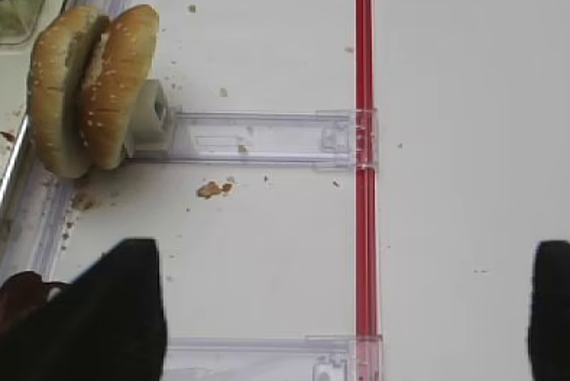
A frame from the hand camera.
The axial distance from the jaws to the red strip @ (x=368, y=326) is 0.179 m.
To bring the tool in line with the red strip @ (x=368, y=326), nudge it right.
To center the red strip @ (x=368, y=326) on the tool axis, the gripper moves 0.011 m to the right and 0.154 m down.
